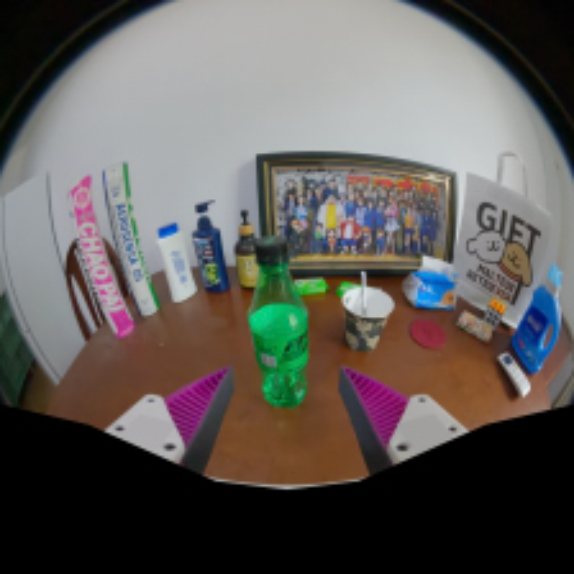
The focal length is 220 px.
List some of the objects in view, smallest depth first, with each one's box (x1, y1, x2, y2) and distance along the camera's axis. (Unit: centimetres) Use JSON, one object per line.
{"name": "green plastic bottle", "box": [249, 236, 308, 407], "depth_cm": 21.6}
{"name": "patterned paper cup", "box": [343, 287, 395, 351], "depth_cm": 36.1}
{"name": "red round coaster", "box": [410, 320, 446, 348], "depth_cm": 40.7}
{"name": "blue tissue pack", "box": [402, 272, 456, 310], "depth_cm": 46.8}
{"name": "white bottle", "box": [156, 223, 197, 302], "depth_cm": 48.9}
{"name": "blue detergent bottle", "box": [192, 200, 231, 292], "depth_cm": 52.1}
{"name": "framed group photo", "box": [256, 151, 456, 274], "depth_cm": 58.2}

